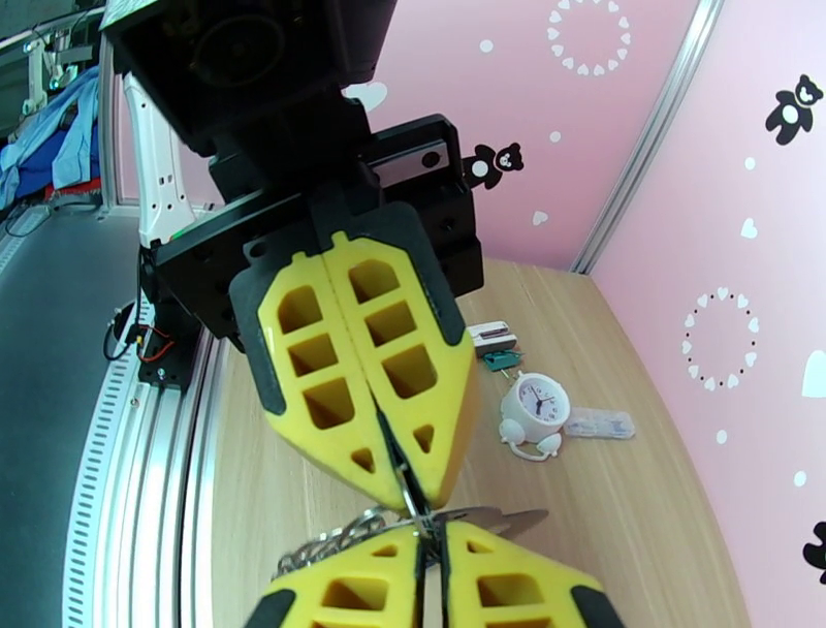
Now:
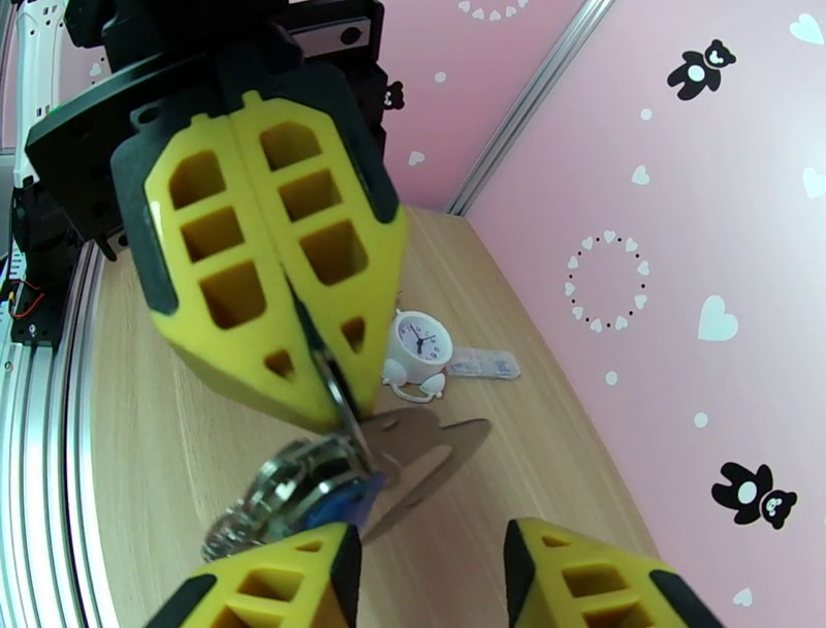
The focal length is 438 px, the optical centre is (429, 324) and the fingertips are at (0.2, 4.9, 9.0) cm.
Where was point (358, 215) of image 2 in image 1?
[430, 339]
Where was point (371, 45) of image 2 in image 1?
[452, 165]
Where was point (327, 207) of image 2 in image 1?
[404, 333]
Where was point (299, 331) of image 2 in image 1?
[380, 434]
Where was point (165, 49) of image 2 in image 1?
[267, 184]
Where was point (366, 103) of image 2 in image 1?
[456, 220]
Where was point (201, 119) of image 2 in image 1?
[300, 257]
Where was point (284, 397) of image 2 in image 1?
[364, 484]
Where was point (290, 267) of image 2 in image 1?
[374, 383]
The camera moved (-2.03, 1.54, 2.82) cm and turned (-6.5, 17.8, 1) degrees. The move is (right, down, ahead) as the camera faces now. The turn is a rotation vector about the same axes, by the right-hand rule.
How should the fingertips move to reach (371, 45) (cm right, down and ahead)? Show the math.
Same point in image 1: (452, 165)
Lens distortion: too large to triangulate
Depth ~ 10.6 cm
Right of the camera ~ -1.7 cm
Down from the camera ~ -8.1 cm
Offset = (right, down, depth) - fingertips = (-1.7, -8.1, 10.6) - (0.2, 4.9, 9.0) = (-1.9, -13.0, 1.6) cm
If I closed now, would that point be between the fingertips? no
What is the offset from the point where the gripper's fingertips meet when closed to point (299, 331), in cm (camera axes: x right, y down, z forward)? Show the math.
Same point in image 1: (380, 434)
Lens distortion: too large to triangulate
Depth ~ 7.3 cm
Right of the camera = (x - centre x) * depth / focal length = (299 - 429) * 7.3 / 438 = -2.2 cm
Down from the camera = (y - centre y) * depth / focal length = (331 - 324) * 7.3 / 438 = 0.1 cm
Offset = (right, down, depth) - fingertips = (-2.2, 0.1, 7.3) - (0.2, 4.9, 9.0) = (-2.4, -4.8, -1.7) cm
If I closed now, would that point be between the fingertips? no
